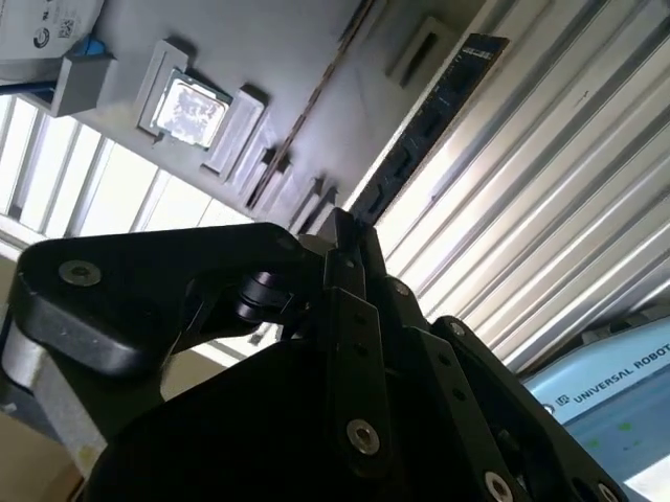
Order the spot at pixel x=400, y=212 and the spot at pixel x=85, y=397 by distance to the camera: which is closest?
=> spot at pixel x=85, y=397
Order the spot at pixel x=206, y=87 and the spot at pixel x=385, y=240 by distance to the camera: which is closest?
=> spot at pixel x=206, y=87
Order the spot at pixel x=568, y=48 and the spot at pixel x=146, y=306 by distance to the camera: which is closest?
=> spot at pixel x=146, y=306
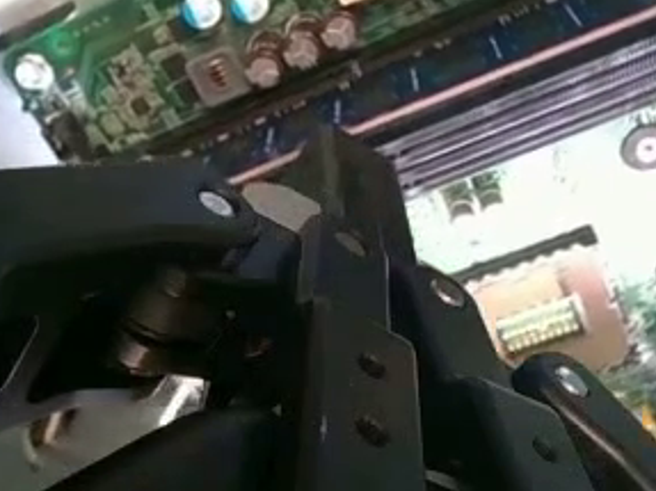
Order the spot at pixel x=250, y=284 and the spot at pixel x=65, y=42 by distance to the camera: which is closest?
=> spot at pixel x=250, y=284
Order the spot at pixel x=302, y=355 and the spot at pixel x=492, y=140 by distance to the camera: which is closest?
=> spot at pixel x=302, y=355
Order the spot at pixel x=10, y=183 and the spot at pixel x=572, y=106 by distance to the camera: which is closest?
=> spot at pixel x=10, y=183
